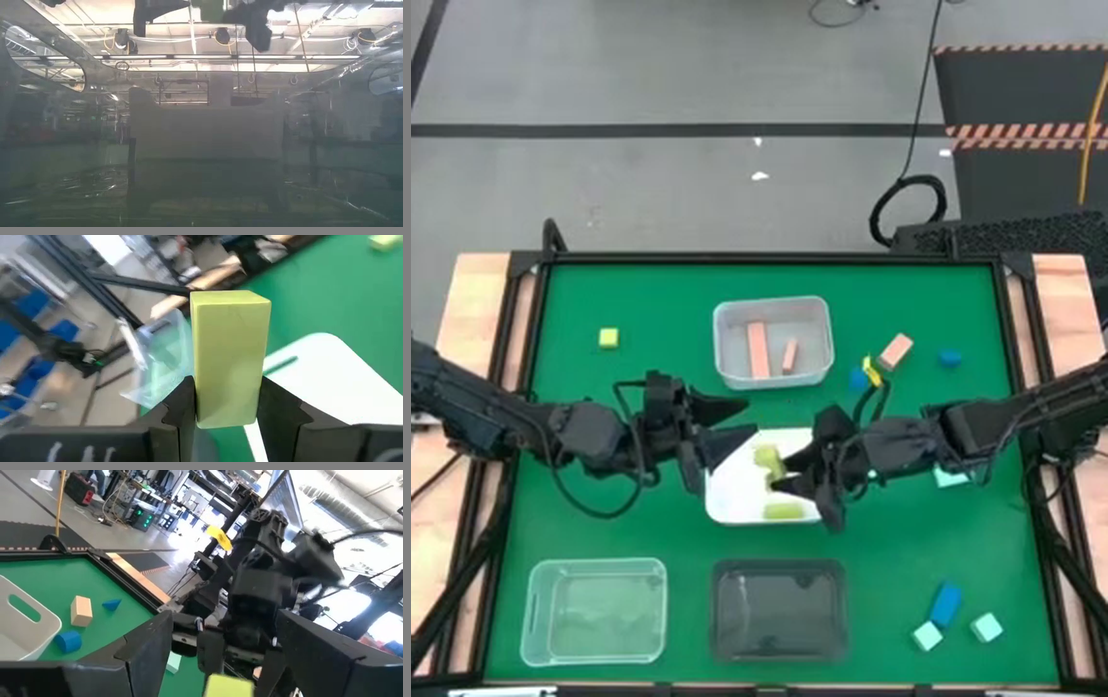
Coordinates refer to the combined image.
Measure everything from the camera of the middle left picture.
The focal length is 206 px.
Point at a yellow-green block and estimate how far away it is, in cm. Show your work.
Pixel: (230, 355)
Opposite edges: (194, 360), (264, 358)
Size in the image = √((264 - 194)² + (360 - 358)²) = 70 px
True size ≈ 3.0 cm
Distance from the camera = focal length · true size / size in the image = 206 · 3.0 / 70 = 8.8 cm
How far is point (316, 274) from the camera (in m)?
0.406
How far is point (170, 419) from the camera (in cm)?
6.3
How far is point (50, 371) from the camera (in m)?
3.027
